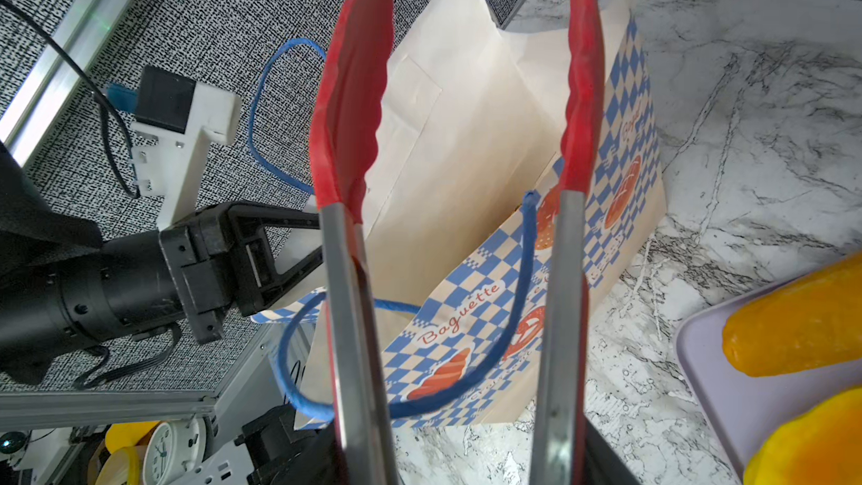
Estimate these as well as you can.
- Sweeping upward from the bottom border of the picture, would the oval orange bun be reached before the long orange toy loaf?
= yes
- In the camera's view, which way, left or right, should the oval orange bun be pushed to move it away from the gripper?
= right
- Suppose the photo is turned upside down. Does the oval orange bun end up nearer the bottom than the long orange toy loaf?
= no
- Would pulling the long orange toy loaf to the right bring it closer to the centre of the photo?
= no
